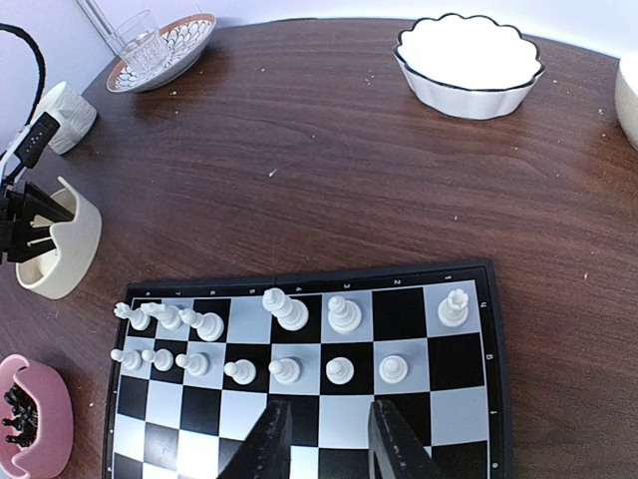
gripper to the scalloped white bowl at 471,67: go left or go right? right
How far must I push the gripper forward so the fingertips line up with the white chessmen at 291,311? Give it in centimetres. approx. 10cm
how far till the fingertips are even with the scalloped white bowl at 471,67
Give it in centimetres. approx. 28cm
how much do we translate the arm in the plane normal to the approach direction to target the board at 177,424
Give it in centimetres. 10cm to the left and 10cm down
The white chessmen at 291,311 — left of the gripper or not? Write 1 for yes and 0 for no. 1
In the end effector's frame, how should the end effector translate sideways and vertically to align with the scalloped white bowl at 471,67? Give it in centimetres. 15cm to the right and 13cm up
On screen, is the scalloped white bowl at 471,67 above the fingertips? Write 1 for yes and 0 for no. 1
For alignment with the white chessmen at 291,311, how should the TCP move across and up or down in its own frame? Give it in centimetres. 2cm to the left and 3cm down
